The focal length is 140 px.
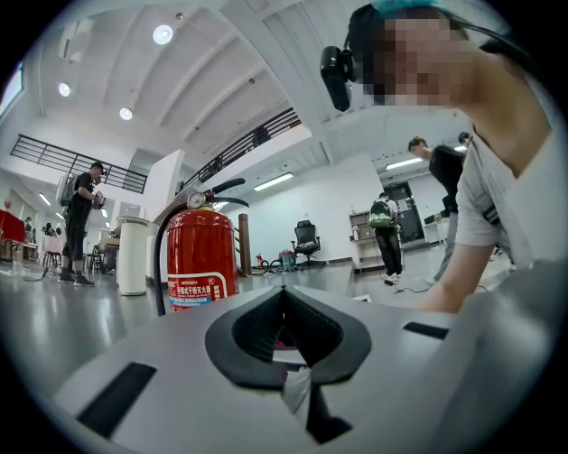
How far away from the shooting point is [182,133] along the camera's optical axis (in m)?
3.972

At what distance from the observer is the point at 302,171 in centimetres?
358.2

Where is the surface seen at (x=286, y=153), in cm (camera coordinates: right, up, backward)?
(5.7, 149.6, -257.5)

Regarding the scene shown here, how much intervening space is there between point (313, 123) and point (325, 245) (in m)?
2.521

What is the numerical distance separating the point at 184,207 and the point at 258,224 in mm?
3835

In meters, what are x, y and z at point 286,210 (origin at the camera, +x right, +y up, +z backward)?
(0.073, 0.442, -3.664)

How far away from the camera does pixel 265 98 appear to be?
3.175m

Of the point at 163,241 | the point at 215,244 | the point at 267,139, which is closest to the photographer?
the point at 215,244

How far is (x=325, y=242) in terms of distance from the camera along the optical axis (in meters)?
3.115

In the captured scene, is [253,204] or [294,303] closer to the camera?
[294,303]

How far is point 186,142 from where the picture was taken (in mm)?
4451

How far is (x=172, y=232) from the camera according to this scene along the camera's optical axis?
0.183 meters

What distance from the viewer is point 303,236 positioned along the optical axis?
10.730 ft

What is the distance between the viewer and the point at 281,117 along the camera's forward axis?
2888mm

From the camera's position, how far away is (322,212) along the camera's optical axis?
10.565 ft

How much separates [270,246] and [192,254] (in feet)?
11.896

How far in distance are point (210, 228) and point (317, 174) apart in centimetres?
360.7

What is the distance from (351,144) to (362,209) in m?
1.557

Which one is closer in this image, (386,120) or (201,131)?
(386,120)

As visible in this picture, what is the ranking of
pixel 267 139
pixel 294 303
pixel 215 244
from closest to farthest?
pixel 294 303 < pixel 215 244 < pixel 267 139

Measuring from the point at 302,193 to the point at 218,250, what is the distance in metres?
3.492

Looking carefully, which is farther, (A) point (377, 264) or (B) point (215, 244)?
(A) point (377, 264)

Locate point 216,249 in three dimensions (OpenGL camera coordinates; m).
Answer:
(-0.105, -0.035, -0.197)
